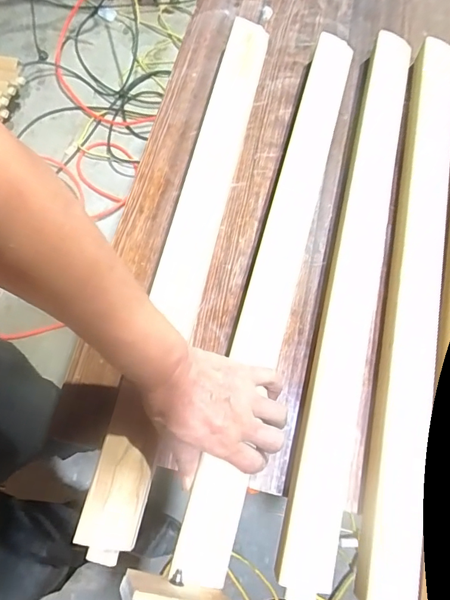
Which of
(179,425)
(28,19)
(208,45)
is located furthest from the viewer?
(28,19)

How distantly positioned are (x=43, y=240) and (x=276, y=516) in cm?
113.0

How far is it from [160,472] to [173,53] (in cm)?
167.1

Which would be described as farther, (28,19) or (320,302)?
(28,19)

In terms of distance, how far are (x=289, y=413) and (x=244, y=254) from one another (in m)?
0.19

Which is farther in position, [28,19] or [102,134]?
[28,19]

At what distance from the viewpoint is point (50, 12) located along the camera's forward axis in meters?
1.91

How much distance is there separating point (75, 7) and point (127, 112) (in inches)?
27.00

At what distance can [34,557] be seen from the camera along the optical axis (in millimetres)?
651

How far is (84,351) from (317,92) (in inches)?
18.01

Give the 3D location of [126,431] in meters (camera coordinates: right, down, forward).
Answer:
(-0.096, 0.128, 0.410)

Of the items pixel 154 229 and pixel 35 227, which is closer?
pixel 35 227

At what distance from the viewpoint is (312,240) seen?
20.48 inches

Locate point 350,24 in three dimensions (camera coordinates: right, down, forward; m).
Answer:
(0.197, -0.430, 0.657)

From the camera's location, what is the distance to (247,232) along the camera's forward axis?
0.53 m

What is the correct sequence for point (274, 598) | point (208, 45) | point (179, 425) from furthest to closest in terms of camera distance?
point (274, 598) > point (208, 45) > point (179, 425)

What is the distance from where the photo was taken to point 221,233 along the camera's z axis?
1.731ft

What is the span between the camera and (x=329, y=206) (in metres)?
0.53

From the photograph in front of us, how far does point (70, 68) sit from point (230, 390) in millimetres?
1830

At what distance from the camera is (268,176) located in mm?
550

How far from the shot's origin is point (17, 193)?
9.48 inches

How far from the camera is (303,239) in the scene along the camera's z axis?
1.684ft

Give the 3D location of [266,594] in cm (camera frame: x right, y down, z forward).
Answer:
(10.5, 74.1, 105.1)
